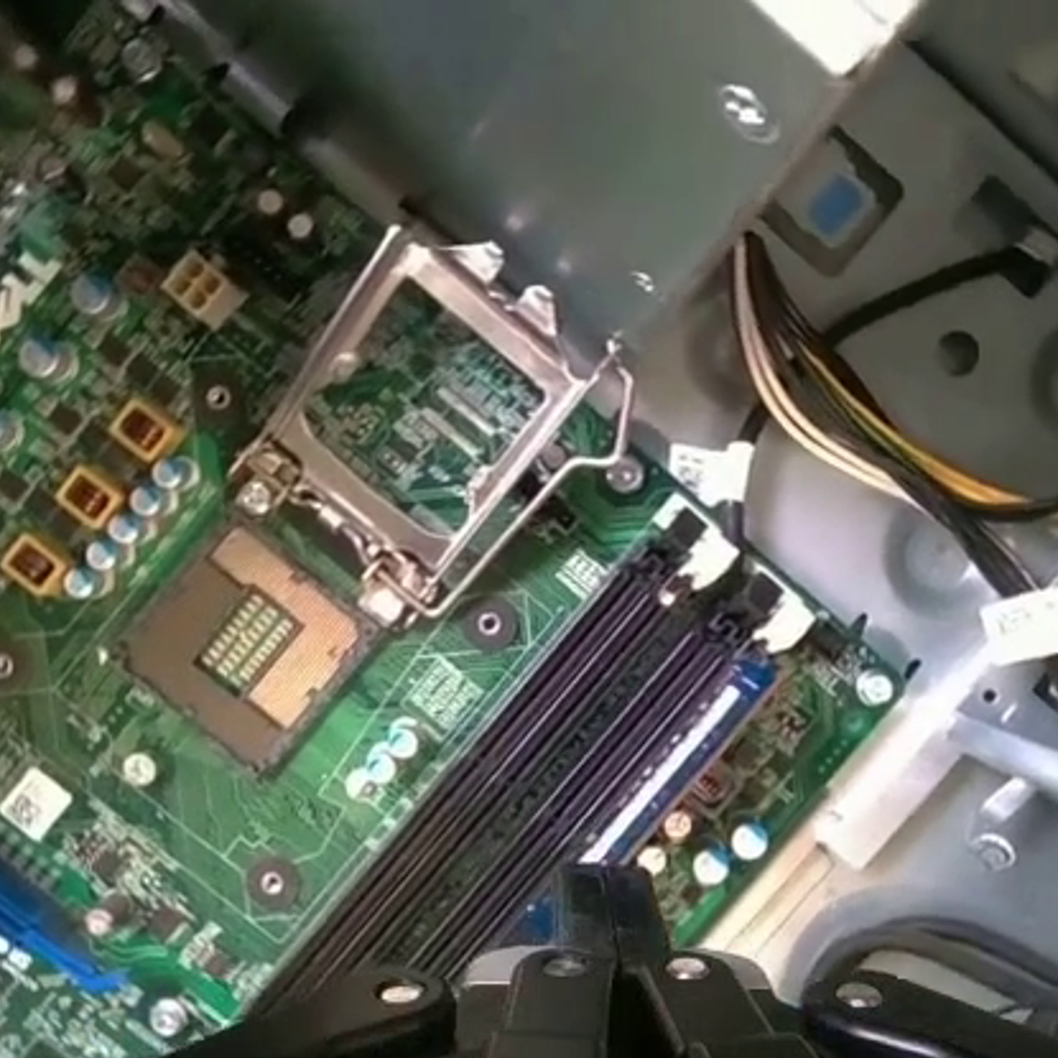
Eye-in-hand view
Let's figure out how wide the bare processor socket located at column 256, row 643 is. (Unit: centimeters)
A grasp on the bare processor socket located at column 256, row 643 requires a jaw opening of about 4.1 cm.

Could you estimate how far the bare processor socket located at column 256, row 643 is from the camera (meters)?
From the lens, the bare processor socket located at column 256, row 643 is about 0.218 m away.

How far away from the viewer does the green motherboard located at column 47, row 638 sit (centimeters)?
Seen from the camera, the green motherboard located at column 47, row 638 lies at a depth of 21.7 cm.

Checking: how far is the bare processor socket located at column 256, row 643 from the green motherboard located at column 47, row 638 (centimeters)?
The bare processor socket located at column 256, row 643 and the green motherboard located at column 47, row 638 sit about 4.5 cm from each other.

